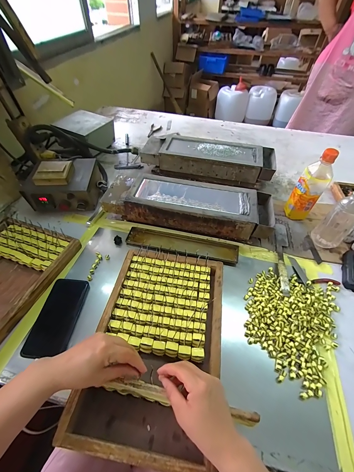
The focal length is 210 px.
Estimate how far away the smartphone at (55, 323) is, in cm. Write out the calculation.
Opposite edges: (77, 280), (40, 358)
Real span across the view ≈ 18.2 cm
Apparent span = √((77 - 40)² + (358 - 280)²) = 86 px
Depth = focal length × real span / apparent span = 210 × 18.2 / 86 = 44.4 cm
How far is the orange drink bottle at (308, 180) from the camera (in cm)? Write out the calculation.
Opposite edges: (335, 149), (289, 219)
Real span across the view ≈ 23.1 cm
Apparent span = √((335 - 289)² + (219 - 149)²) = 84 px
Depth = focal length × real span / apparent span = 210 × 23.1 / 84 = 57.8 cm
